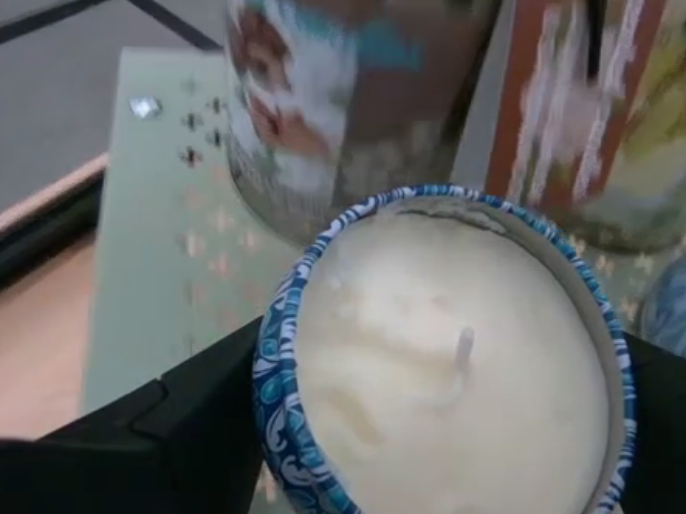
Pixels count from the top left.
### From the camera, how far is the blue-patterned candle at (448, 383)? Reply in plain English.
The z-distance from the camera to the blue-patterned candle at (448, 383) is 8.8 centimetres.

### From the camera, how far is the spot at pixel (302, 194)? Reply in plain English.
The z-distance from the camera to the spot at pixel (302, 194) is 13.2 centimetres.

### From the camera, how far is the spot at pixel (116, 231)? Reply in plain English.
The z-distance from the camera to the spot at pixel (116, 231) is 14.6 centimetres.

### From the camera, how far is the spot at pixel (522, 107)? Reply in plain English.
The z-distance from the camera to the spot at pixel (522, 107) is 9.6 centimetres.

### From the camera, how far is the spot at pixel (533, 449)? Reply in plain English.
The z-distance from the camera to the spot at pixel (533, 449) is 8.3 centimetres.

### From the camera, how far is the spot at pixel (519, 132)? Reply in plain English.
The z-distance from the camera to the spot at pixel (519, 132) is 9.9 centimetres.

